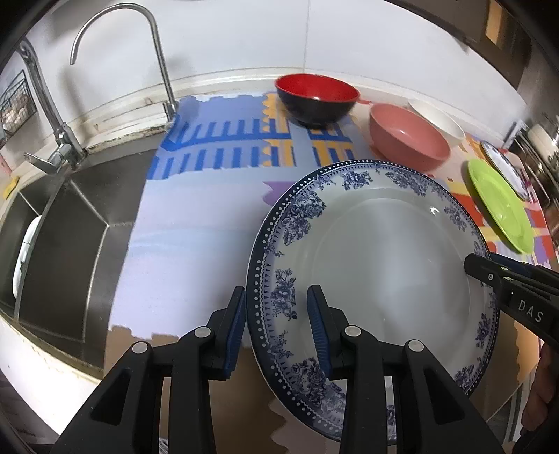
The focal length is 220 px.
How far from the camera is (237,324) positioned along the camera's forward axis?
87mm

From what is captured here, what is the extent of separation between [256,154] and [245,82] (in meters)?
0.18

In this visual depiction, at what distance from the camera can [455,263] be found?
128 mm

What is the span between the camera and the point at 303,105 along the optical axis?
0.711ft

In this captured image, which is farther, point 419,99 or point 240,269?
point 419,99

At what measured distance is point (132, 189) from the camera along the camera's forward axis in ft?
1.11

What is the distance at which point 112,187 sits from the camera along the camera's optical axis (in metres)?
0.32

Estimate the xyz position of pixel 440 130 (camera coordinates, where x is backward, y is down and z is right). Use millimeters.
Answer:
(-230, -167, 253)

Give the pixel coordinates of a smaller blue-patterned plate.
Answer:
(505,168)

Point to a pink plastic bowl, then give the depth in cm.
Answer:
(409, 138), 25.0 cm

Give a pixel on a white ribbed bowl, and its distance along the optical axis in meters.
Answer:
(438, 121), 0.285 meters

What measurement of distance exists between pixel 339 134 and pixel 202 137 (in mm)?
190

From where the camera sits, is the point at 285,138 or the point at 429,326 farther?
the point at 285,138

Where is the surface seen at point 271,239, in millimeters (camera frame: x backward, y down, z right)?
(-123, 1, -3)

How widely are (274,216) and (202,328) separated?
77mm

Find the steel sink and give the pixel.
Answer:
(59, 231)

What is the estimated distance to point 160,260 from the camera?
169mm

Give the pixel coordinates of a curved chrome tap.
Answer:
(160,59)

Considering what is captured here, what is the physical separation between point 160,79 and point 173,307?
38.4 centimetres

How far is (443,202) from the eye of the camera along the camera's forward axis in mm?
143

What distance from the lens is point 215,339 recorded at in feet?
0.25

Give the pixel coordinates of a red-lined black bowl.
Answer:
(317,99)

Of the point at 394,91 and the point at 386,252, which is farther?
the point at 394,91
